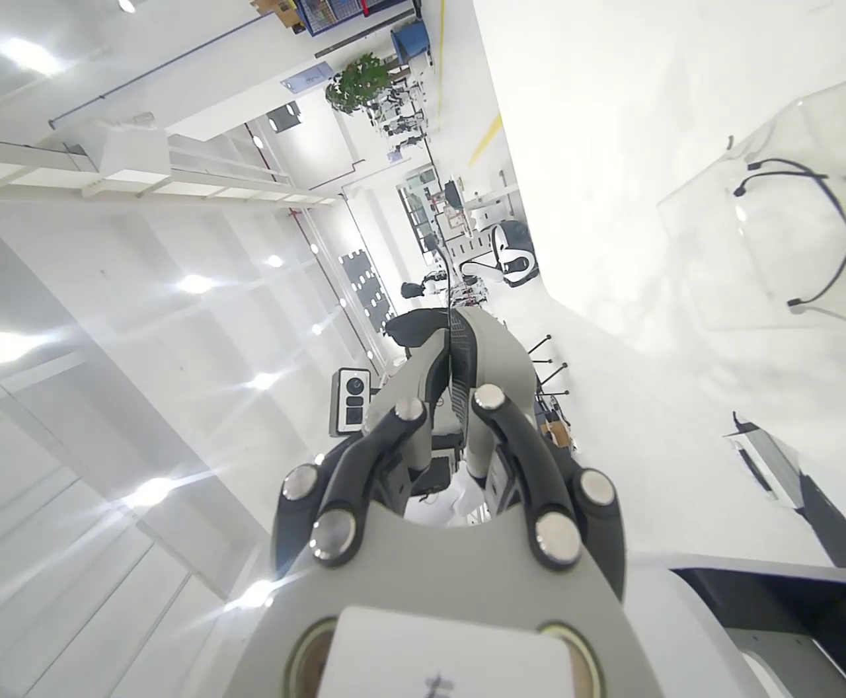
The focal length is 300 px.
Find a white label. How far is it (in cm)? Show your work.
Pixel: (383, 653)
Opposite edges: (330, 652), (568, 652)
Apparent size = 568 - 330 = 238 px
Real size ≈ 3.6 cm
Distance = focal length * real size / apparent size = 300 * 3.6 / 238 = 4.5 cm
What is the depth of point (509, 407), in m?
0.084
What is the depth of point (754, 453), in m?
1.042
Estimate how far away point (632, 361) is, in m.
1.822
